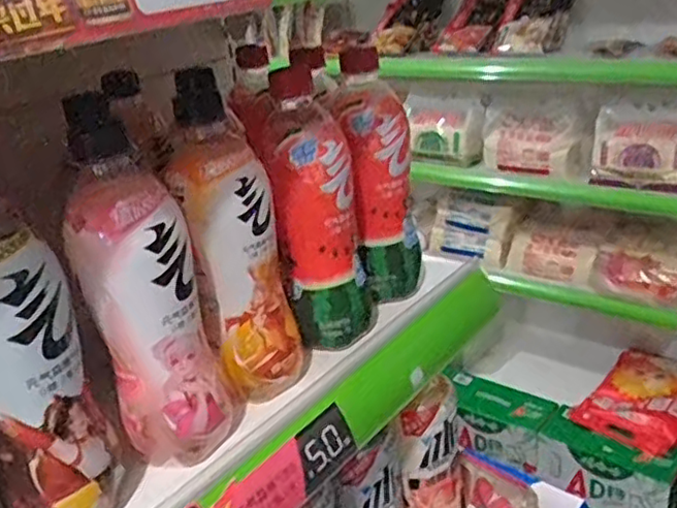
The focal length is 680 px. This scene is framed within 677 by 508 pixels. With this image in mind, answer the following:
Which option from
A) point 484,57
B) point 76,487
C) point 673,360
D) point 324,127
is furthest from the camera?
point 673,360

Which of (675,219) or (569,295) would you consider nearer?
(675,219)

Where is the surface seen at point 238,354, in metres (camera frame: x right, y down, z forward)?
(-0.067, 0.067, 0.453)

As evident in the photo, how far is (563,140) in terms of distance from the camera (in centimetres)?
168.1

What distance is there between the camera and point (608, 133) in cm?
160.6

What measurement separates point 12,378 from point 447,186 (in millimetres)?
1767

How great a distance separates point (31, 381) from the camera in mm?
337

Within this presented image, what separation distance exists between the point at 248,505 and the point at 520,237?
1650mm

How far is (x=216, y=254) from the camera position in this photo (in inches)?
16.87

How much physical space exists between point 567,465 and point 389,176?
155.4cm

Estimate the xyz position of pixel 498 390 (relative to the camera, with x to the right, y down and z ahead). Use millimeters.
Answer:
(480, 409, 2028)

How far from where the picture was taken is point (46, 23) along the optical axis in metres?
0.254

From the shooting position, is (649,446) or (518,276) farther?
(518,276)

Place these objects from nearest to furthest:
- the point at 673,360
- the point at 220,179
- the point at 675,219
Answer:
the point at 220,179 < the point at 675,219 < the point at 673,360

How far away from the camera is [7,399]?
0.334m

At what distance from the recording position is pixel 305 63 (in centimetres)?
58.7

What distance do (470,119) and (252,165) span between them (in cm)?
159.9

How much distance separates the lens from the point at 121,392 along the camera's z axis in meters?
0.407

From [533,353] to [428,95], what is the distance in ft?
3.255

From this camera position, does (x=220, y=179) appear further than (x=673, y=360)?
No

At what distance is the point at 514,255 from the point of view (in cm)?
200.5

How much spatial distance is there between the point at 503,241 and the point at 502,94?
45.5 cm

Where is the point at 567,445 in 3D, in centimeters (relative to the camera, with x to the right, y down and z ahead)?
(61.4, 51.5, 182.2)
